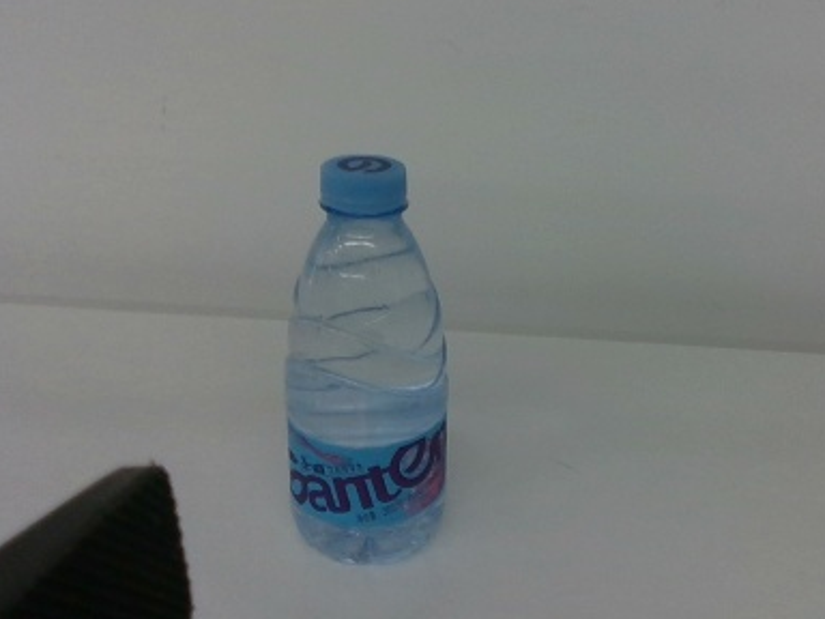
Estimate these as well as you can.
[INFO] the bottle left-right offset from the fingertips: 0.07 m left
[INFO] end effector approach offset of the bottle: 0.23 m
